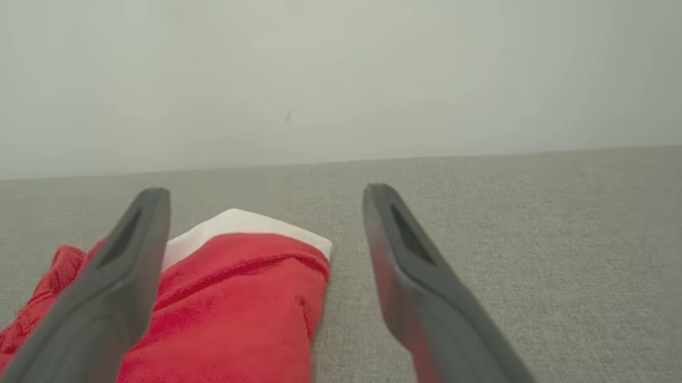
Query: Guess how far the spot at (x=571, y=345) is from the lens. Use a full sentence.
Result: The spot at (x=571, y=345) sits 9.9 inches from the camera.
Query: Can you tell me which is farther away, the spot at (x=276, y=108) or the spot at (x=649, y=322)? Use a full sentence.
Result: Comparing the spot at (x=276, y=108) with the spot at (x=649, y=322), the object at greater depth is the spot at (x=276, y=108).
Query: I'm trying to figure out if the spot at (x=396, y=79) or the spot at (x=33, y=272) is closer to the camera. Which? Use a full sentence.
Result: Between the spot at (x=396, y=79) and the spot at (x=33, y=272), the one more in the foreground is the spot at (x=33, y=272).
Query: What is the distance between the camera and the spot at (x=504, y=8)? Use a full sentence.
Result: The distance from the camera to the spot at (x=504, y=8) is 21.8 inches.
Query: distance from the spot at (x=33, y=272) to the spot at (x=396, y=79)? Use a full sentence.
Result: The actual distance between the spot at (x=33, y=272) and the spot at (x=396, y=79) is close to 17.4 inches.
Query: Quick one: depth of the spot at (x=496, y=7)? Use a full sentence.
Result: The camera depth at the spot at (x=496, y=7) is 21.8 inches.
